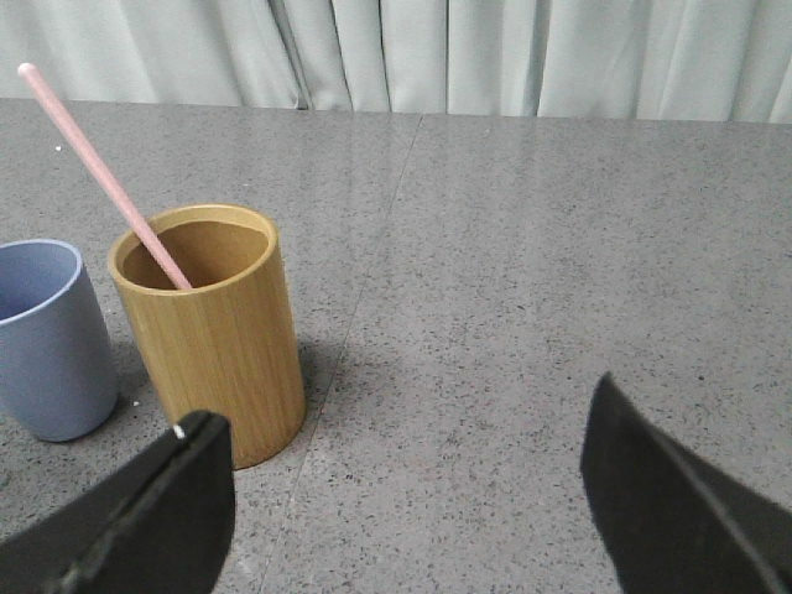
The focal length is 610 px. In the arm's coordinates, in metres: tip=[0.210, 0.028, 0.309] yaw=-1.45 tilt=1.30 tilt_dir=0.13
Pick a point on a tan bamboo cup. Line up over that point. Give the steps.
Tan bamboo cup: at (215, 340)
Spot straight below the gripper: below the picture
Gap right in the picture: about -0.096 m
Gap up in the picture: about 0.150 m
Picture right, in the arm's axes = (cos(yaw), sin(yaw)) = (cos(-1.45), sin(-1.45)) = (0.121, -0.993)
Picture up, in the arm's axes = (-sin(yaw), cos(yaw)) = (0.993, 0.121)
Move = gap right * picture right + gap up * picture up = -0.096 * (0.121, -0.993) + 0.150 * (0.993, 0.121) = (0.137, 0.113) m
Target = tip + move = (0.210, 0.028) + (0.137, 0.113) = (0.347, 0.141) m
Length of the move = sqrt(0.137^2 + 0.113^2) = 0.178 m
Already lined up (within 0.02 m)? 0.178 >= 0.02, so no
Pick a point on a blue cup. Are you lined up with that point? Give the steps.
Blue cup: at (58, 384)
Spot straight below the gripper: below the picture
Gap right in the picture: about -0.197 m
Gap up in the picture: about 0.167 m
Picture right, in the arm's axes = (cos(yaw), sin(yaw)) = (cos(-1.45), sin(-1.45)) = (0.121, -0.993)
Picture up, in the arm's axes = (-sin(yaw), cos(yaw)) = (0.993, 0.121)
Move = gap right * picture right + gap up * picture up = -0.197 * (0.121, -0.993) + 0.167 * (0.993, 0.121) = (0.142, 0.216) m
Target = tip + move = (0.210, 0.028) + (0.142, 0.216) = (0.352, 0.244) m
Length of the move = sqrt(0.142^2 + 0.216^2) = 0.258 m
Lined up (within 0.02 m)? 0.258 >= 0.02, so no
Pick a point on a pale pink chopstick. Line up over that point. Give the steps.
Pale pink chopstick: at (47, 99)
Spot straight below the gripper: below the picture
Gap right in the picture: about -0.159 m
Gap up in the picture: about 0.202 m
Picture right, in the arm's axes = (cos(yaw), sin(yaw)) = (cos(-1.45), sin(-1.45)) = (0.121, -0.993)
Picture up, in the arm's axes = (-sin(yaw), cos(yaw)) = (0.993, 0.121)
Move = gap right * picture right + gap up * picture up = -0.159 * (0.121, -0.993) + 0.202 * (0.993, 0.121) = (0.181, 0.182) m
Target = tip + move = (0.210, 0.028) + (0.181, 0.182) = (0.391, 0.210) m
Length of the move = sqrt(0.181^2 + 0.182^2) = 0.257 m
Already lined up (within 0.02 m)? 0.257 >= 0.02, so no
